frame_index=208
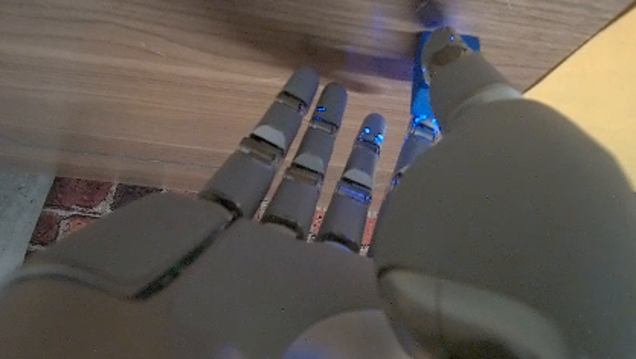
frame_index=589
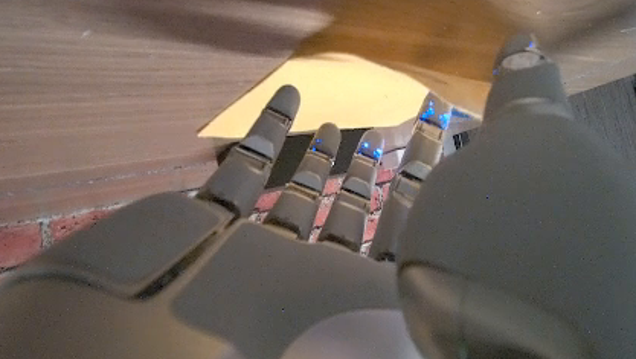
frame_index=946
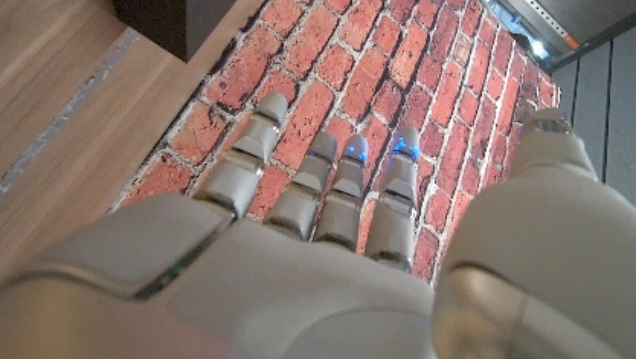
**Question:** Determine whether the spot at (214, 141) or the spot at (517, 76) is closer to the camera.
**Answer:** The spot at (214, 141).

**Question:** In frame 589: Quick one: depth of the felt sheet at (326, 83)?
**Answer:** 10.2 inches.

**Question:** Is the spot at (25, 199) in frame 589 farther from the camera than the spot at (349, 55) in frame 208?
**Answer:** Yes.

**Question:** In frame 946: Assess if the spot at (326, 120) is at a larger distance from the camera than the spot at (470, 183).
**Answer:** No.

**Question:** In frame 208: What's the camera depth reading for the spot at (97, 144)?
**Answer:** 16.3 inches.

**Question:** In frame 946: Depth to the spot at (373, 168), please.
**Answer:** 26.7 inches.

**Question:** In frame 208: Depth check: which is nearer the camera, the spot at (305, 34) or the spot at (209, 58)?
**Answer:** The spot at (305, 34).

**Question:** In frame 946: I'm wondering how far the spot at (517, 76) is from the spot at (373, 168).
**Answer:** 23.9 inches.

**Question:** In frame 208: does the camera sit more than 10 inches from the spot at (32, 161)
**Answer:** Yes.

